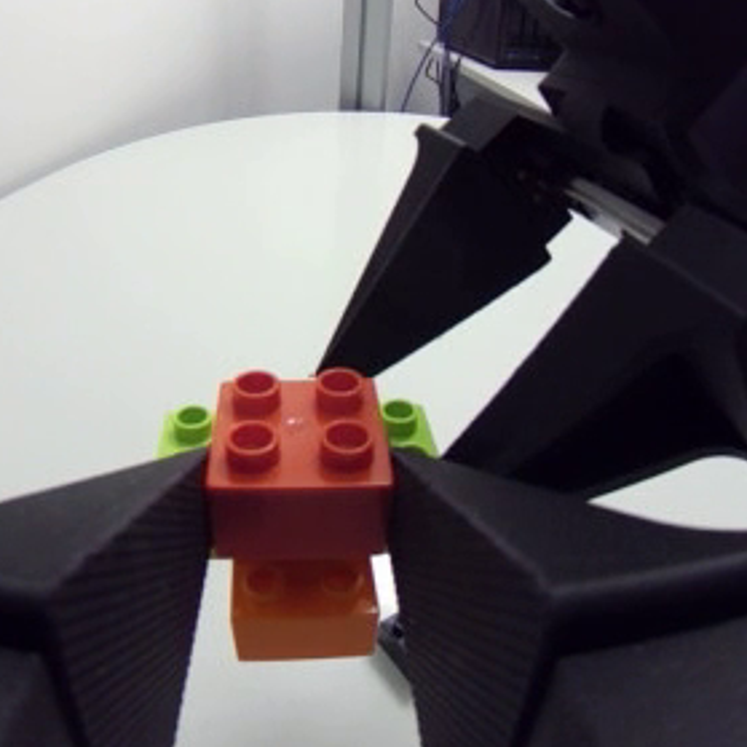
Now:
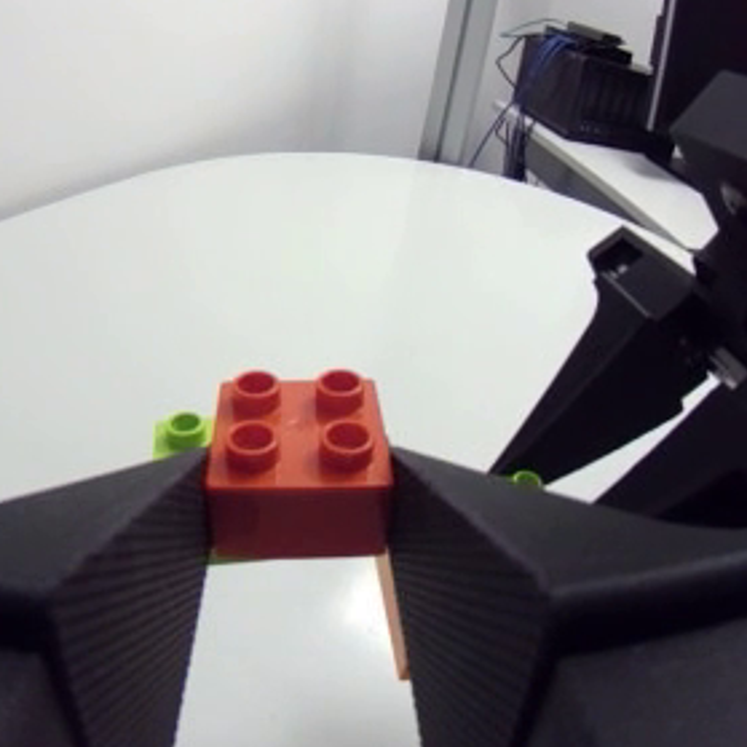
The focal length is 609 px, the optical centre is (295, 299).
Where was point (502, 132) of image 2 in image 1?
[431, 72]
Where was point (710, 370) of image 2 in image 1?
moved
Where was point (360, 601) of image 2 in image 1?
hidden
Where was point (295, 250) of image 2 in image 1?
[213, 225]
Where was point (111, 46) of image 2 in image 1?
[3, 54]
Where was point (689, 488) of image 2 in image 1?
moved
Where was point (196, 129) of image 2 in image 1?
[108, 121]
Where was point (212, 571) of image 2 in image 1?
hidden
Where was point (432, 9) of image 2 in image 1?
out of view
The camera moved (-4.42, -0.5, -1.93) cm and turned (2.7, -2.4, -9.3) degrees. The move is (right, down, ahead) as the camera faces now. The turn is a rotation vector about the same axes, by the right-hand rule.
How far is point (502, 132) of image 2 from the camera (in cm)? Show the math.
In image 1: (431, 72)
Lens distortion: too large to triangulate
Depth: about 137.8 cm
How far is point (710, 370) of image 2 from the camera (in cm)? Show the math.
In image 1: it moved, so can't triangulate
Depth: about 15.9 cm
